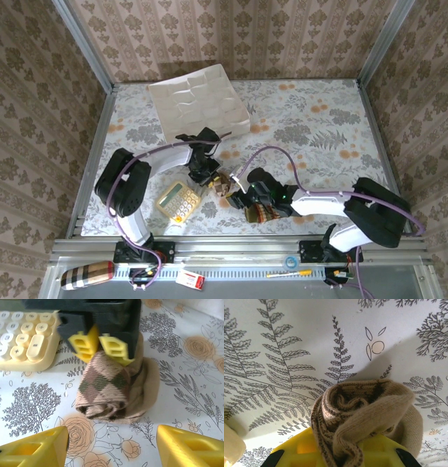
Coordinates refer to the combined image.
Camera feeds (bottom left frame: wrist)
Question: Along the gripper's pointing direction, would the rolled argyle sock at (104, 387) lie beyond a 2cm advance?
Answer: Yes

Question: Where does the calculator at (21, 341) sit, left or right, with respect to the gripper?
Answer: Left

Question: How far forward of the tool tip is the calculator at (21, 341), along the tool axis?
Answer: ~10.4cm

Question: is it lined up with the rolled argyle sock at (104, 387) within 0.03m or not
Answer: Yes

